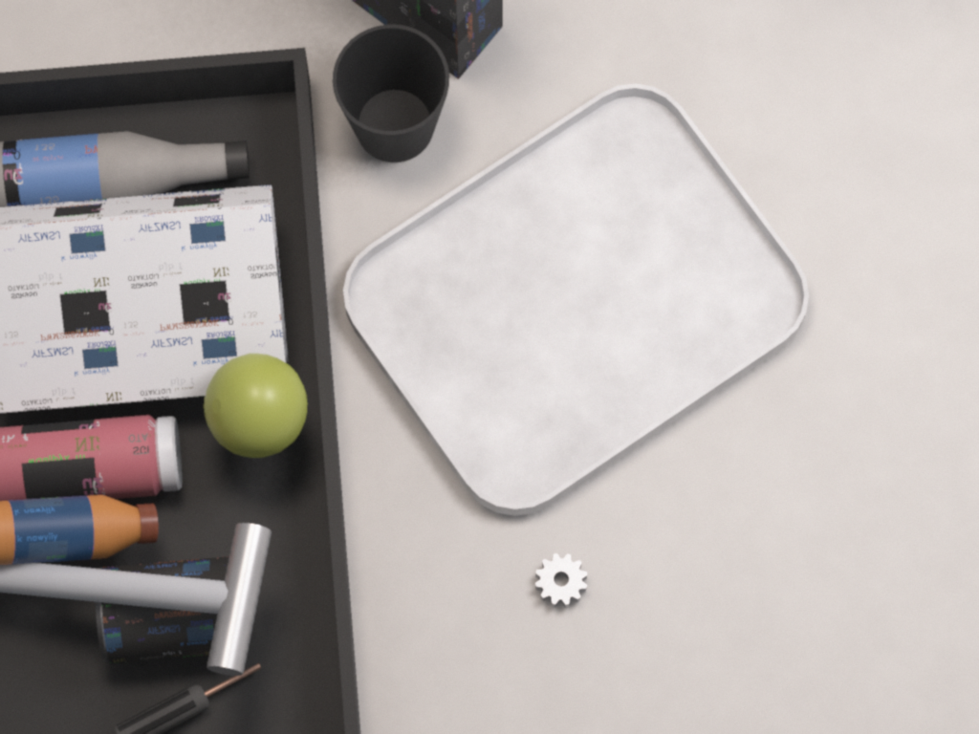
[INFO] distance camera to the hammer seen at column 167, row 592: 2.55 meters
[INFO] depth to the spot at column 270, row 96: 2.77 meters
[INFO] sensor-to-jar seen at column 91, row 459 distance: 2.63 meters
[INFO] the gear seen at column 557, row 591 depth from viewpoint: 2.65 meters
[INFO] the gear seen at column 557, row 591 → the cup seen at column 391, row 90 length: 0.44 meters
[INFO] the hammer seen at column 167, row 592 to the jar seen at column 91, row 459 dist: 0.14 meters
